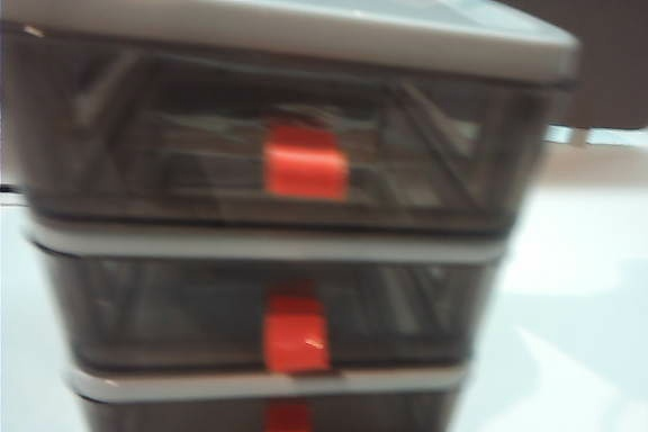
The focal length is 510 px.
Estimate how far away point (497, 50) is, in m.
0.11
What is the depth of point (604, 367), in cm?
26.8
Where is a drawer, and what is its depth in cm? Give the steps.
Position in the image: (271, 309)
Opposite edges: (58, 302), (482, 304)
Size in the image = sqrt((482 - 58)^2 + (304 - 302)^2) = 424 px
Real size ≈ 12.1 cm
Depth = focal length * real size / size in the image = 510 * 12.1 / 424 = 14.6 cm
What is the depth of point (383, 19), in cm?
10.6
